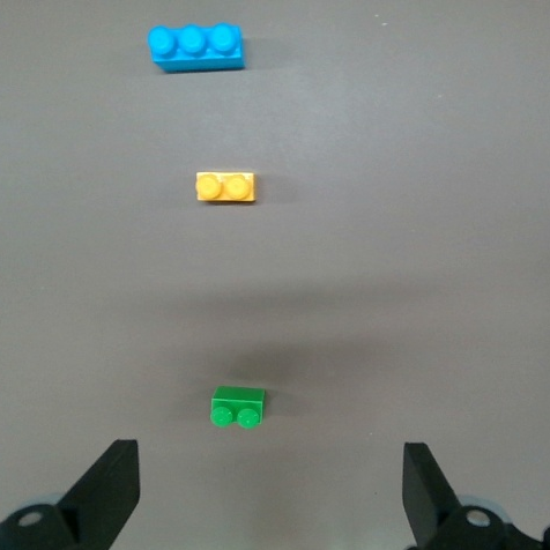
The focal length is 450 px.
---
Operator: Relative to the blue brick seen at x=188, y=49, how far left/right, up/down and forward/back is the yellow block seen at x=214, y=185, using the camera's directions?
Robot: right: 2.1 cm, down: 13.4 cm and forward: 3.2 cm
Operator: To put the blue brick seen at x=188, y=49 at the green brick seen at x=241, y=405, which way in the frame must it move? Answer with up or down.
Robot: down
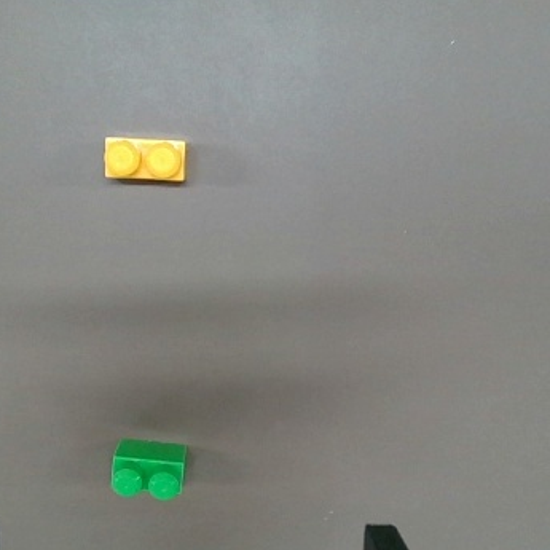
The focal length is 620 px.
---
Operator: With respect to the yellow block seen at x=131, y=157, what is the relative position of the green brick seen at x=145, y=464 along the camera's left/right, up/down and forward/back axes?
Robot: right: 0.3 cm, down: 25.4 cm and forward: 6.2 cm
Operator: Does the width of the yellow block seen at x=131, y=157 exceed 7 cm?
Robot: no
